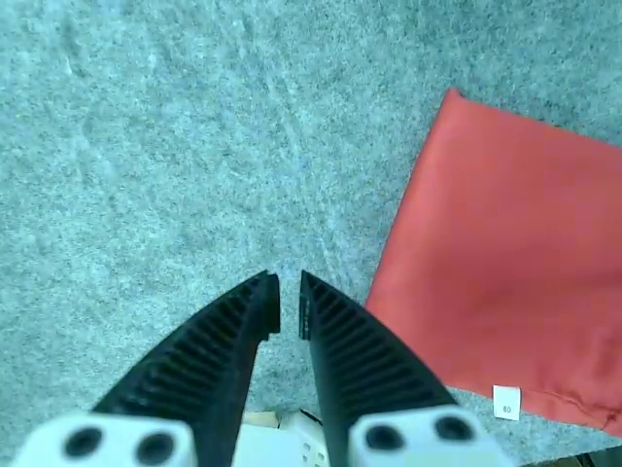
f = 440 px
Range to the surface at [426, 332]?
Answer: It's roughly 0.219 meters from the lens.
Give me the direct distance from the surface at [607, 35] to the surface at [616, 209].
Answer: Around 0.076 meters.
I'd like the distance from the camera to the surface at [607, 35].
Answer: I'd say 0.185 meters.
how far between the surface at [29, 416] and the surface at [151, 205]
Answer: My estimate is 0.170 meters.
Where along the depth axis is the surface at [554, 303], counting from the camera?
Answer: 0.213 meters, roughly.
